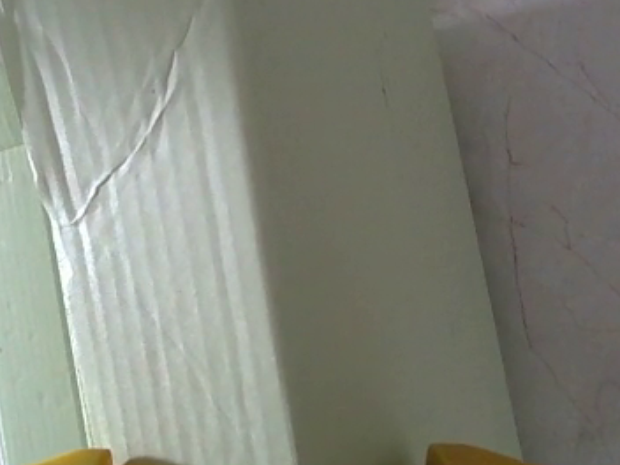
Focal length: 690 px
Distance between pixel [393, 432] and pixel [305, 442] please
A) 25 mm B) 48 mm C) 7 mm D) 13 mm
A
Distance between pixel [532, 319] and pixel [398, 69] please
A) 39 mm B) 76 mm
B
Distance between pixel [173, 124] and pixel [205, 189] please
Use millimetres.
9 mm.
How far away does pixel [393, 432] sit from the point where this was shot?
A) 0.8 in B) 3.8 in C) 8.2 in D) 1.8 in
B
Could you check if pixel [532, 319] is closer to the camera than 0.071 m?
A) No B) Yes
A
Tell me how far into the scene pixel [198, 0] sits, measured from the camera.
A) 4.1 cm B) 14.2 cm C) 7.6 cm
C
